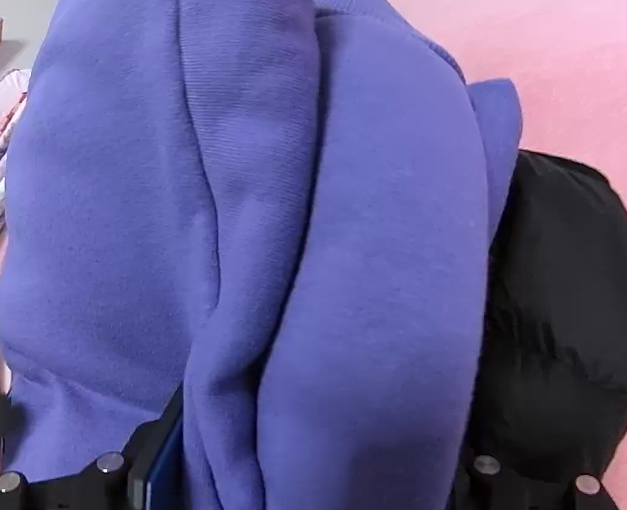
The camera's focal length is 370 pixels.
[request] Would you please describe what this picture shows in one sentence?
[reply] A purple fleece-like garment fills much of the view above the black jaws of a gripper, with a puffy black item to its right on a pink surface.
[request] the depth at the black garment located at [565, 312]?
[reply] The black garment located at [565, 312] has a depth from the camera of 3.9 inches.
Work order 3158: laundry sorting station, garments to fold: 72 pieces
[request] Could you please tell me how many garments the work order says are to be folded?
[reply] The work order lists 72 pieces to be folded.
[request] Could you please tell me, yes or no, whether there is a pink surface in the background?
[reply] Yes, there is a pink surface in the background.
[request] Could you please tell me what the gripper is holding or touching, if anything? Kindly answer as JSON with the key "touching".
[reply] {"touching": "purple fleece-like garment"}
